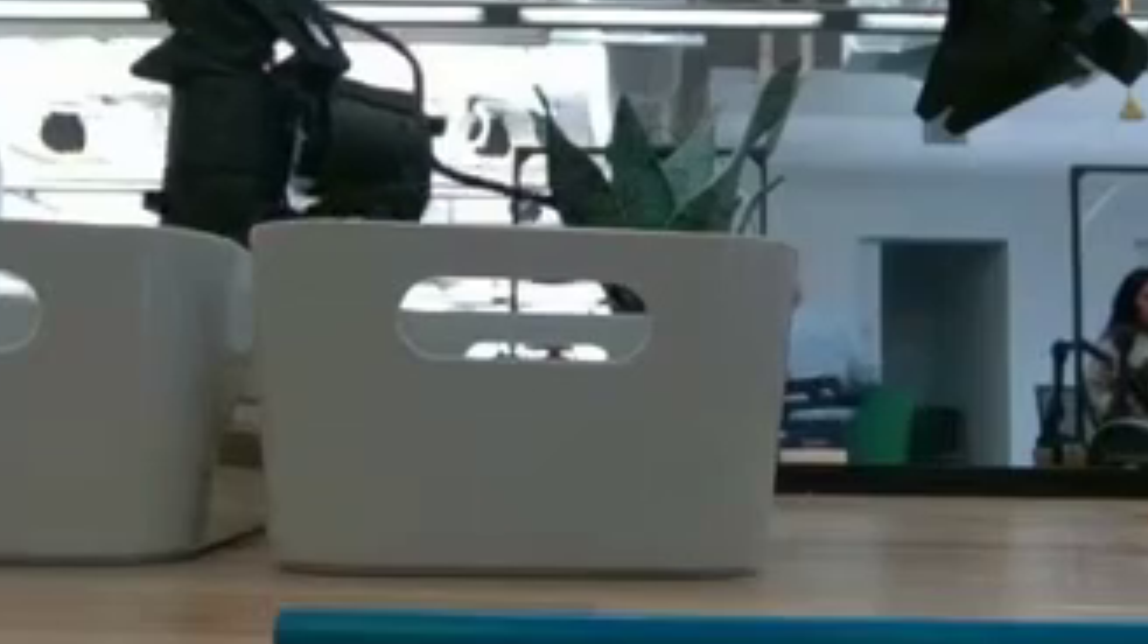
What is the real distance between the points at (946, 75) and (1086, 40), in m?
0.105
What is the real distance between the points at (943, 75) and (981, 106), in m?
0.046
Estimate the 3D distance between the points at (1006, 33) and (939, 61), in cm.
4.4
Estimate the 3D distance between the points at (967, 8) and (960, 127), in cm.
7.3
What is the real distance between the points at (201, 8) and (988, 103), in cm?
41.5
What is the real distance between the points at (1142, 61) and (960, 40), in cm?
12.1
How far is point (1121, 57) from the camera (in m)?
0.621
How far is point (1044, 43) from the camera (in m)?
0.618
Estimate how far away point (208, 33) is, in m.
0.577
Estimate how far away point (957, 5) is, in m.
0.586
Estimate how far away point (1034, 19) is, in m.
0.625
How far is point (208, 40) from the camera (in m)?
0.583
